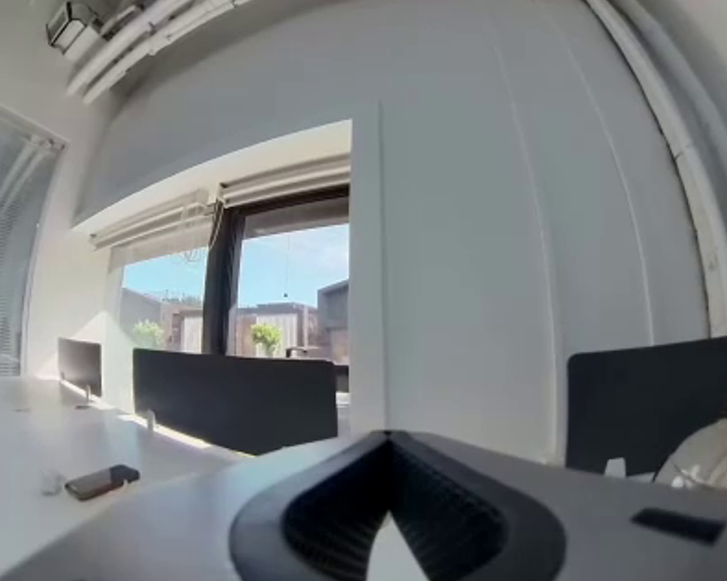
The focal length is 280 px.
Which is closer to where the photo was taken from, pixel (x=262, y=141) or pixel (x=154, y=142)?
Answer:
pixel (x=262, y=141)
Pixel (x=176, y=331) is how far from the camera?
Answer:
about 130.0 cm
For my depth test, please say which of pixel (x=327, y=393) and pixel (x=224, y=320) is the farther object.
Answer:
pixel (x=224, y=320)
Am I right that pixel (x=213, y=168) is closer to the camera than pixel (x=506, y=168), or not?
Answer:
no
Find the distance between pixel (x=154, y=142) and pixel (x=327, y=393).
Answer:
about 170.6 cm
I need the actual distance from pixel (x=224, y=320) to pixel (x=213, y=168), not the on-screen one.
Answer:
about 67.9 cm
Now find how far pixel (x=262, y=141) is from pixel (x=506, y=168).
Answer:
about 86.7 cm
